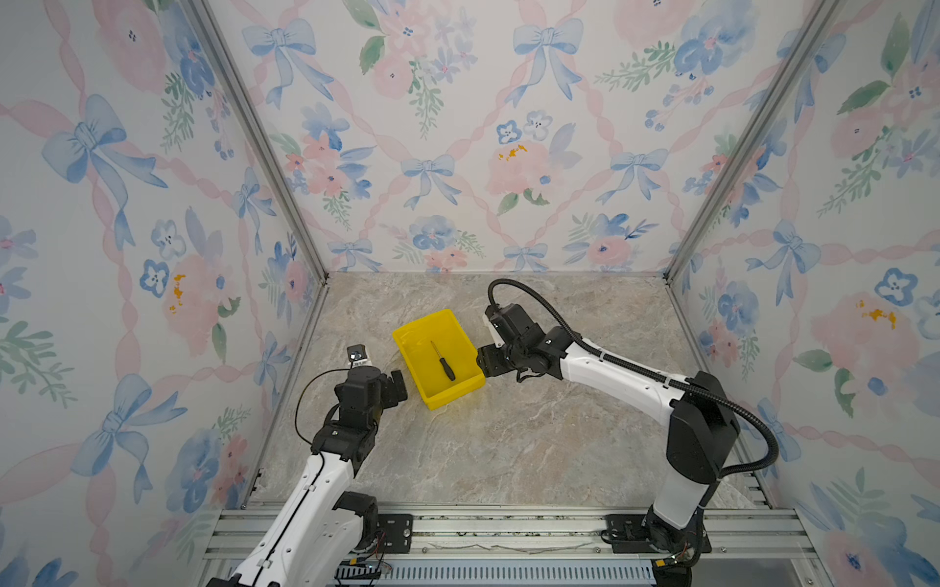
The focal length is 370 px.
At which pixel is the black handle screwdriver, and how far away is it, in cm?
(449, 372), 97.7 cm
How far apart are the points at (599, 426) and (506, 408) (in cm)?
23.3
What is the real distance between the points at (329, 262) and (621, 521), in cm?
109.9
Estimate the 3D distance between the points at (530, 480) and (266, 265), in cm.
85.1
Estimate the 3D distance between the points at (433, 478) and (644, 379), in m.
0.54
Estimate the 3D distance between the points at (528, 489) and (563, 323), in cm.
43.6
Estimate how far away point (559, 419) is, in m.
0.92
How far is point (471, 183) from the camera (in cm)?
101.0
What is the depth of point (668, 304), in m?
1.15
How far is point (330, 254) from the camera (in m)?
1.20
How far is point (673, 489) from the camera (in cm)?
58.2
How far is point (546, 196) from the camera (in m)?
1.04
